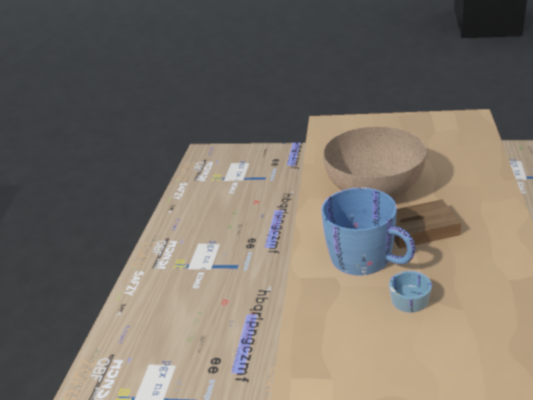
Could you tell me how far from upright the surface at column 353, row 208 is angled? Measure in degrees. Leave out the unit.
4
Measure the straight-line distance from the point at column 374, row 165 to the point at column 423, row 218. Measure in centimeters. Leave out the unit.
16.8
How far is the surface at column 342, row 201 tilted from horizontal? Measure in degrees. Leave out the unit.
88
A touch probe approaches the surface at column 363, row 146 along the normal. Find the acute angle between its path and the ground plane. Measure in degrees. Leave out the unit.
22
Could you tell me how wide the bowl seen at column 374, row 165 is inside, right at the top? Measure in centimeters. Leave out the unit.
14.9
